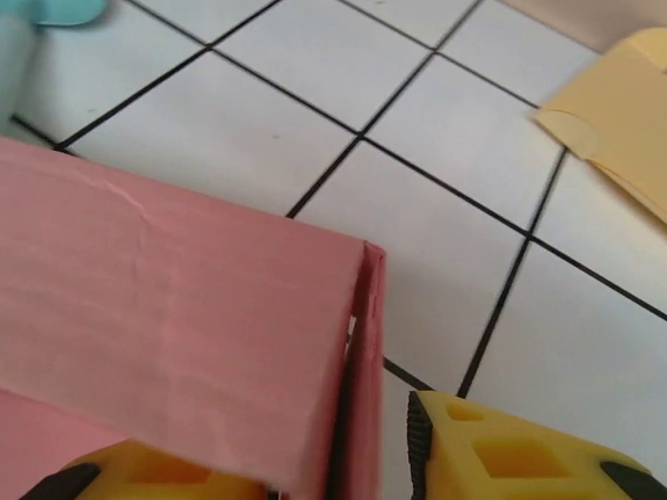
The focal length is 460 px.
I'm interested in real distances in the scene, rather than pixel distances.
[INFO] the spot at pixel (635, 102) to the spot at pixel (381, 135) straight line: 0.184 metres
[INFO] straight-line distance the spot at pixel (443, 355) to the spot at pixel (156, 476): 0.139 metres
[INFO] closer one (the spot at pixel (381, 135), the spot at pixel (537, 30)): the spot at pixel (381, 135)
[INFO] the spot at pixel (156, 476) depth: 0.066 metres
